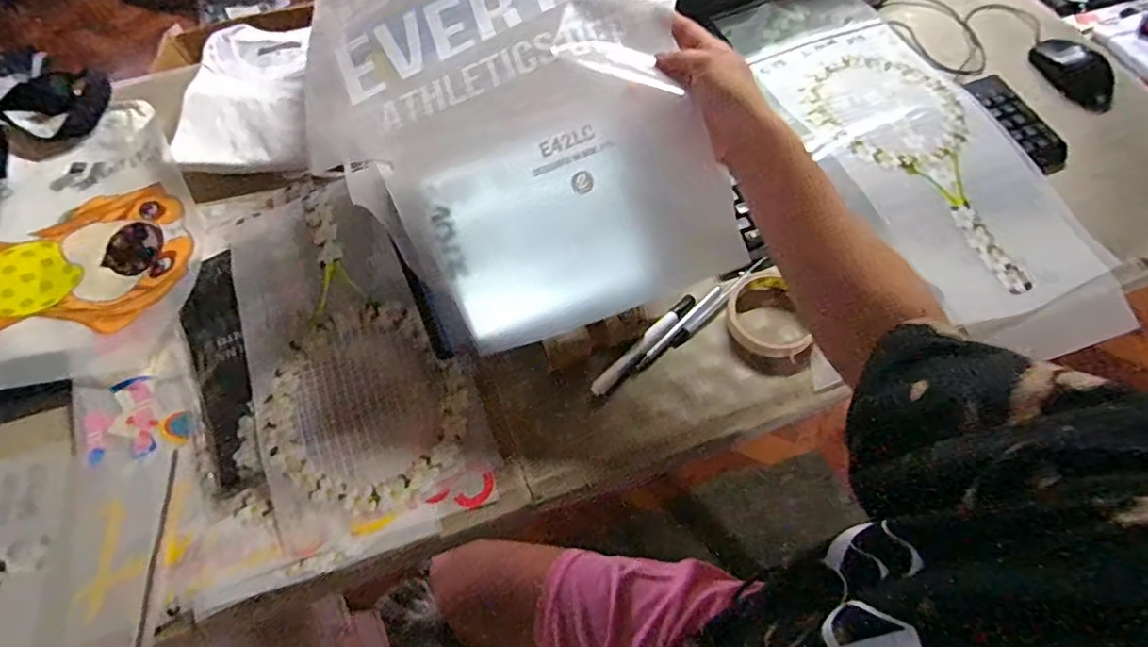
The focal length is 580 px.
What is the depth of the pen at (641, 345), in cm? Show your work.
Edges: (593, 396), (694, 298)
True size across the view ≈ 13.5 cm
Size in the image = √((694 - 593)² + (396 - 298)²) = 141 px
Depth = focal length · true size / size in the image = 580 · 13.5 / 141 = 55.5 cm
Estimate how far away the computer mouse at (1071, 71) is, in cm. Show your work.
Edges: (1029, 50), (1113, 97)
True size across the view ≈ 11.9 cm
Size in the image = √((1113 - 1029)² + (97 - 50)²) = 96 px
Depth = focal length · true size / size in the image = 580 · 11.9 / 96 = 71.9 cm
